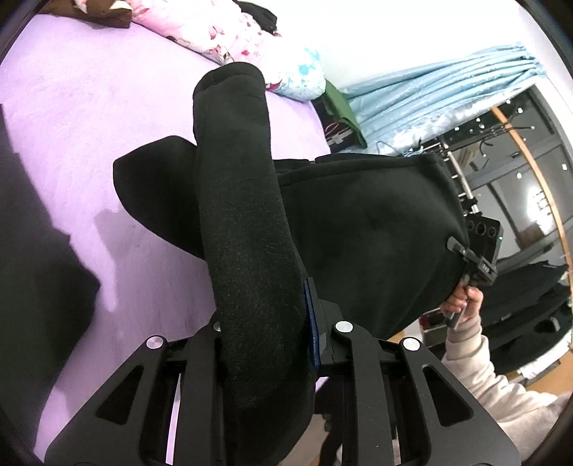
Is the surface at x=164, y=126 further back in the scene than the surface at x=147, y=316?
Yes
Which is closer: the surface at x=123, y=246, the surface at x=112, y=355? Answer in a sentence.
The surface at x=112, y=355 is closer to the camera.
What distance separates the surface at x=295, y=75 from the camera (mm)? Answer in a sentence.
The depth is 747 mm.
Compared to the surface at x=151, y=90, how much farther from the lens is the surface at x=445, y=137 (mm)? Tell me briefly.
Looks like 762 mm.
